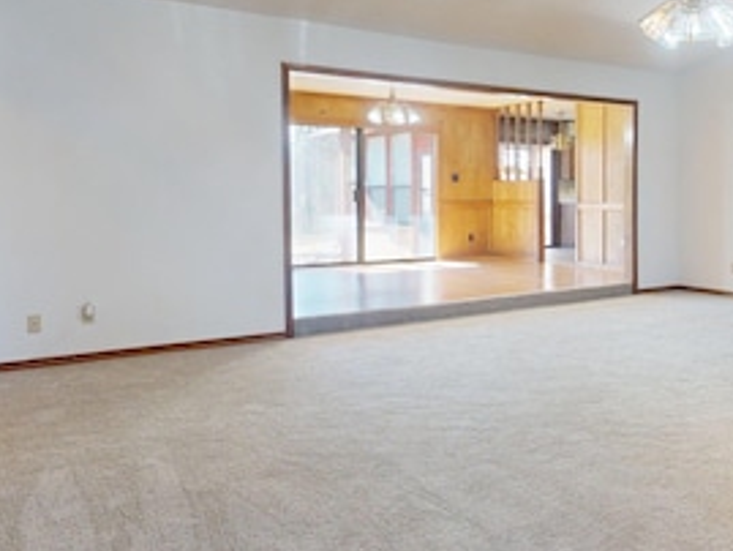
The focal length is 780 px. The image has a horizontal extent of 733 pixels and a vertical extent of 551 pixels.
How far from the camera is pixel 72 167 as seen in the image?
561 cm

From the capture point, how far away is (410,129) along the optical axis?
11505 millimetres

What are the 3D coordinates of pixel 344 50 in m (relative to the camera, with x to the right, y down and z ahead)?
(-0.15, -1.80, 6.28)

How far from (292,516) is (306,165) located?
961 cm

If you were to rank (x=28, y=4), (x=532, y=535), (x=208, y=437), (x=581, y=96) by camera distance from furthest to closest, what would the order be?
1. (x=581, y=96)
2. (x=28, y=4)
3. (x=208, y=437)
4. (x=532, y=535)

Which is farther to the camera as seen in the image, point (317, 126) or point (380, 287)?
point (317, 126)

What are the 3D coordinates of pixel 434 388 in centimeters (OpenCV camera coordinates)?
(41, 64, 454)

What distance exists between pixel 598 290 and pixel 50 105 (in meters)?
5.04

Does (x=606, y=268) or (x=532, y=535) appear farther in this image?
(x=606, y=268)

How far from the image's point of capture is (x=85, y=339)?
5.76 meters

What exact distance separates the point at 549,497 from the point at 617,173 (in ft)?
22.4

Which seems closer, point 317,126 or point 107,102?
point 107,102

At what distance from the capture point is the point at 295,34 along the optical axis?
613cm

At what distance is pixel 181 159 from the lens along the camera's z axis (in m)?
5.90

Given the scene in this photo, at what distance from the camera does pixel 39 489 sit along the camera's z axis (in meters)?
3.36

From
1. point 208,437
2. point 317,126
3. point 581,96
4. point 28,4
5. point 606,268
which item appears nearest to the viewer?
point 208,437

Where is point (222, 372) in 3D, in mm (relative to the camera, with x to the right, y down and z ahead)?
(-845, 587, 5221)

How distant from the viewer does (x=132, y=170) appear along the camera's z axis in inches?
227

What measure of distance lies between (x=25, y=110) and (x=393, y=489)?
148 inches

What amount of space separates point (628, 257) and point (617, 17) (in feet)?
9.01

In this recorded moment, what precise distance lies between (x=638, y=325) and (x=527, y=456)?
3.24 meters

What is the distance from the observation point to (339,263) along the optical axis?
11592 millimetres

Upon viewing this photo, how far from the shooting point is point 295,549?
2.65 m
